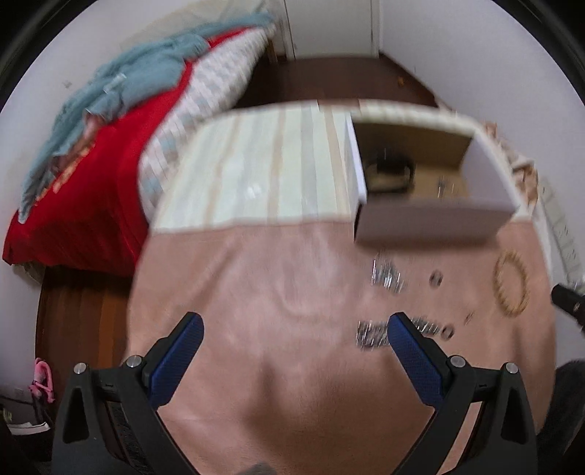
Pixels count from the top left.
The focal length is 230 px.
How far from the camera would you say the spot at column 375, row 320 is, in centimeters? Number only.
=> 18.4
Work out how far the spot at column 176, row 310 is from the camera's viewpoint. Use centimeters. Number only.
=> 20.7
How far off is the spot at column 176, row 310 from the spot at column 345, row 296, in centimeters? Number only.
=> 17.3
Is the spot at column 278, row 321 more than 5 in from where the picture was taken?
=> Yes
